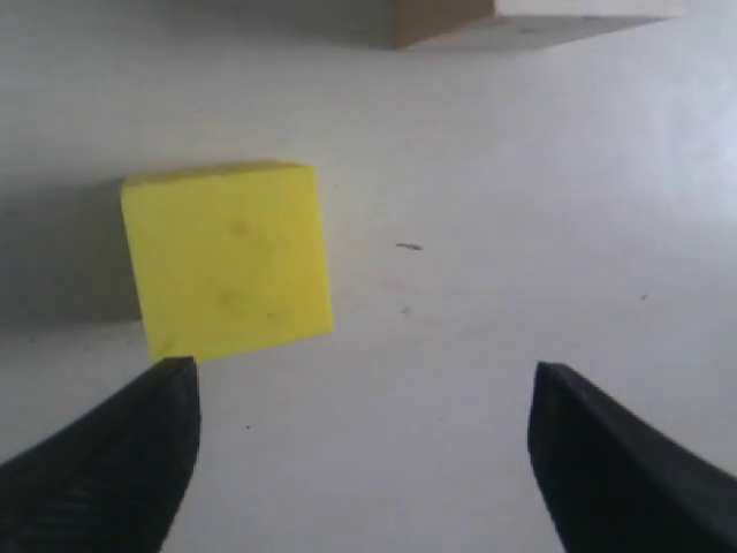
- Tell me how to nudge the arm so it's aiming right at the large cube at column 226, row 242. In cm, please. Answer in JSON. Count right and up as positive.
- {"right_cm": -4.6, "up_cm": 1.2}
- Along the gripper's pointing direction, how far is the fingertip plane from the large cube at column 226, row 242, in cm? Answer in JSON.
- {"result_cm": 6.7}
